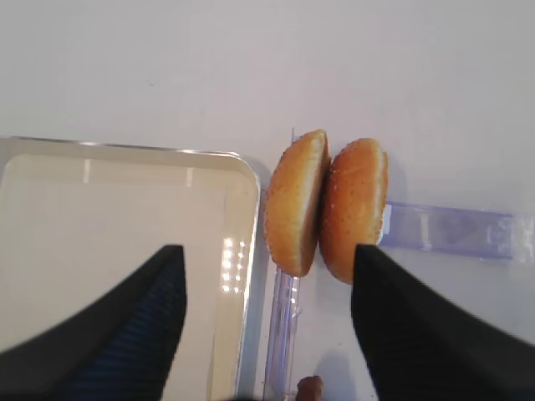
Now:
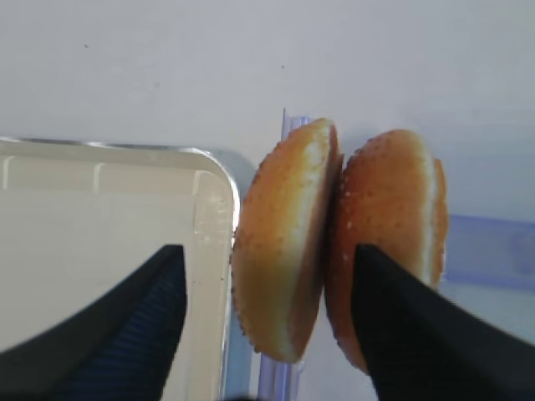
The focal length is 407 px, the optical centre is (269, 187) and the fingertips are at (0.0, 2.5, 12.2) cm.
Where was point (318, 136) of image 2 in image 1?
[318, 137]
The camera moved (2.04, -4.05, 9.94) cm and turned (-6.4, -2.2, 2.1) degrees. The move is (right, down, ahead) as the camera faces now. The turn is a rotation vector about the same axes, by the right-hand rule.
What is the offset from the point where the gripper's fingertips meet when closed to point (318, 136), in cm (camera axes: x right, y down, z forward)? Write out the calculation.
In image 1: (318, 137)
Lens distortion: small
Corrected for the turn = (318, 137) rotated by (6.4, 2.2, -2.1) degrees = (332, 87)
Shift in y = 87 − 136 = -49 px
Pixels from centre = 87 − 187 = -100 px
Depth = (focal length × move down − pixels from centre × move ahead) ÷ shift = (407 × (-4.05) − (-100) × 9.94) ÷ (-49) = (-1648.35 − (-994)) ÷ (-49) = -654.35 ÷ (-49) = 13.4 cm
Right of the camera = (x − centre x) × depth ÷ focal length = (318 − 269) × 13.4 ÷ 407 = 1.6 cm
Down from the camera = (y − centre y) × depth ÷ focal length = (136 − 187) × 13.4 ÷ 407 = -1.7 cm
From the fingertips = (right, down, depth) − fingertips = (1.6, -1.7, 13.4) − (0.0, 2.5, 12.2) = (1.6, -4.2, 1.2) cm
Between the fingers? no
